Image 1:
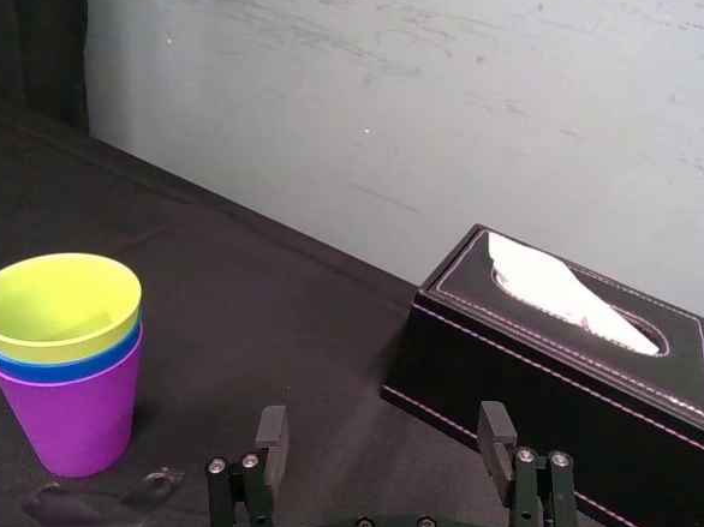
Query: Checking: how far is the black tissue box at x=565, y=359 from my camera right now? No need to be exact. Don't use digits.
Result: Twenty-five centimetres
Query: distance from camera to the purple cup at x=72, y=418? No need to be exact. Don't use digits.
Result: Twenty-one centimetres
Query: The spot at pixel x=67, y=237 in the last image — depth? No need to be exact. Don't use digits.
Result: Forty-one centimetres
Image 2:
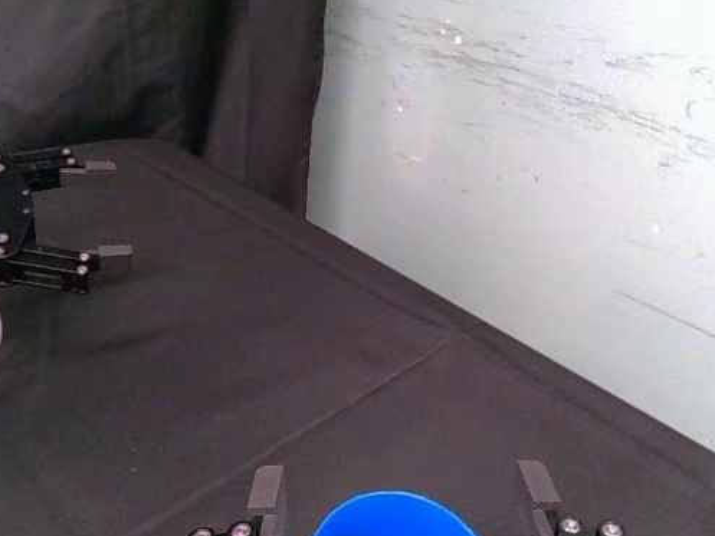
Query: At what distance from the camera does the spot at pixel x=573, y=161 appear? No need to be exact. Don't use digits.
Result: Sixty-seven centimetres
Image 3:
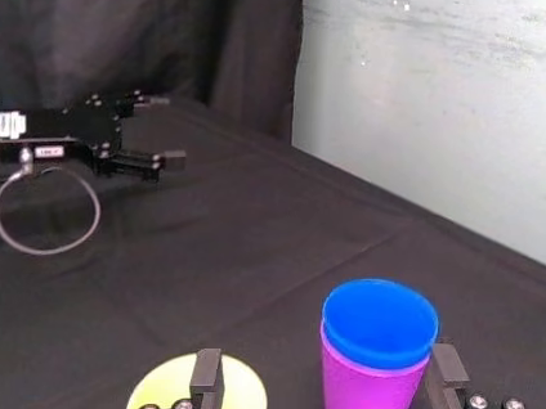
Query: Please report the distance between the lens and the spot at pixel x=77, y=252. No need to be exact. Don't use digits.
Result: Forty-nine centimetres
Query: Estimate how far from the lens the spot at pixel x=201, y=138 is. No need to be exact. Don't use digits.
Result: Seventy-six centimetres
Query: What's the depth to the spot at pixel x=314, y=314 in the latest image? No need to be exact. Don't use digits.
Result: Forty-two centimetres
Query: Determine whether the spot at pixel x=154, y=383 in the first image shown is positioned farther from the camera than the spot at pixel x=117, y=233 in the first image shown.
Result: Nope
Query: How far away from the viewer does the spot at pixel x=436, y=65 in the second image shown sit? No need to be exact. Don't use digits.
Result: Seventy-eight centimetres
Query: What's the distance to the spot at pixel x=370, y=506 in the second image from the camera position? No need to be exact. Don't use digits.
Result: Twenty-two centimetres
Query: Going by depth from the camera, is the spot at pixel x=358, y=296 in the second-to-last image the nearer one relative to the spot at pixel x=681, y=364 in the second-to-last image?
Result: Yep
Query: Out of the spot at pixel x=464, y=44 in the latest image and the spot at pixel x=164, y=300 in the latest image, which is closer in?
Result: The spot at pixel x=164, y=300 in the latest image
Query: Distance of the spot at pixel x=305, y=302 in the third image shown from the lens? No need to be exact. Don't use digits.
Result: Forty-three centimetres
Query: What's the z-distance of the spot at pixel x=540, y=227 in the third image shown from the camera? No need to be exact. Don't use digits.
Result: Seventy-four centimetres
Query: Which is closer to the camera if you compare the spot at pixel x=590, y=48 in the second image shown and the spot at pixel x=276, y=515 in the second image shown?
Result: The spot at pixel x=276, y=515 in the second image shown
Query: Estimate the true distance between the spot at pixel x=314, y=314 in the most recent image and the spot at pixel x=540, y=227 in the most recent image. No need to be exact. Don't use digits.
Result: Forty-nine centimetres
